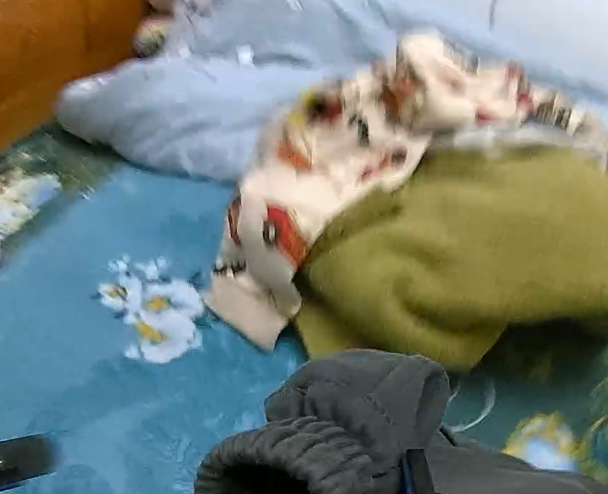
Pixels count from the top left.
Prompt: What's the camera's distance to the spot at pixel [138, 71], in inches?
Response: 25.4 inches.

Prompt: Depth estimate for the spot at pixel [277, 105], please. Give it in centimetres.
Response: 63.5 centimetres.

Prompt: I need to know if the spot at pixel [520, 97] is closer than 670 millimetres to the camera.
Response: Yep.

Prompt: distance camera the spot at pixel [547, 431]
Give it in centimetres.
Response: 27.7 centimetres.

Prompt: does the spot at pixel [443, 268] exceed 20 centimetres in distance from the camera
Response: Yep.

